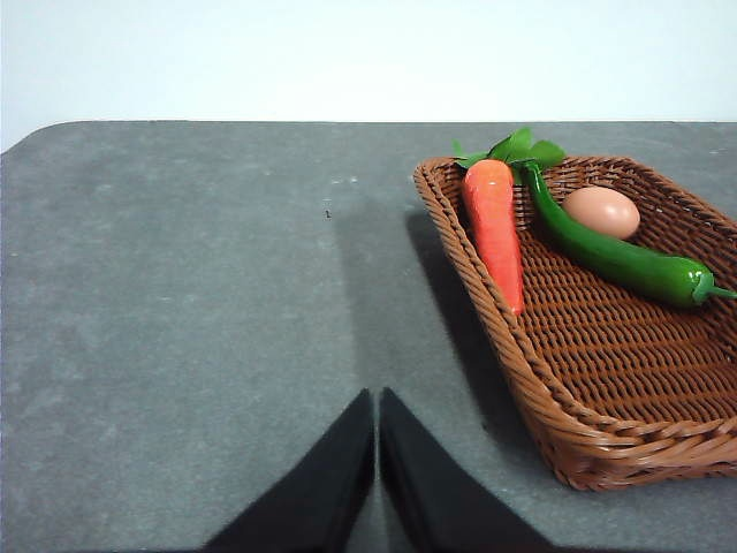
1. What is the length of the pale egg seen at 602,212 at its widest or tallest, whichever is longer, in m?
0.057 meters
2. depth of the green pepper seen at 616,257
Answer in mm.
362 millimeters
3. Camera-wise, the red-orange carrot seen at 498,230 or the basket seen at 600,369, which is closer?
The basket
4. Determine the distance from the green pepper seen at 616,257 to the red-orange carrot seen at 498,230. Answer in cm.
8.4 centimeters
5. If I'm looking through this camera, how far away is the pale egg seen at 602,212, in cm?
40.1 centimeters
